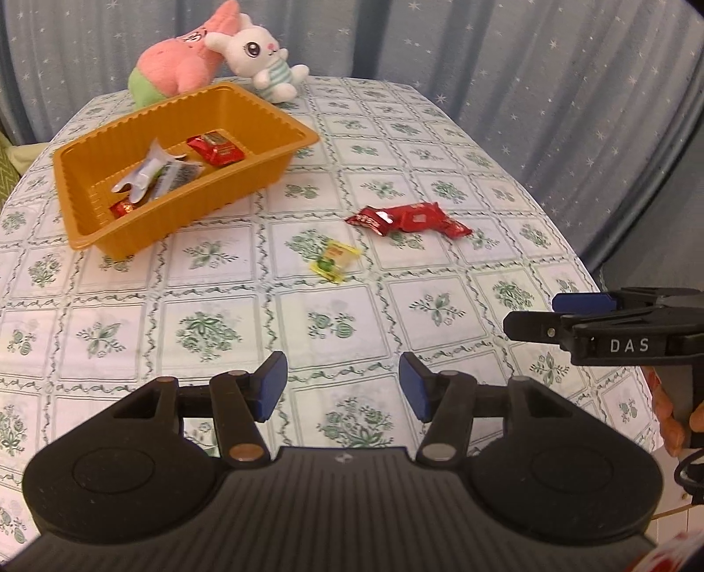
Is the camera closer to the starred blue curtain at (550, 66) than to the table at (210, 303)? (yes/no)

No

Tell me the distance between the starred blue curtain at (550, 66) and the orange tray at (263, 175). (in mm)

834 mm

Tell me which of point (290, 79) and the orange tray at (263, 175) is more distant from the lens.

Point (290, 79)

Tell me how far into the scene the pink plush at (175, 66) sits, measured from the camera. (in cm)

37.0 cm

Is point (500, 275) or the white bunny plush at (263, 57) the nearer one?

Point (500, 275)

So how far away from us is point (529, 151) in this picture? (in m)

0.820 m

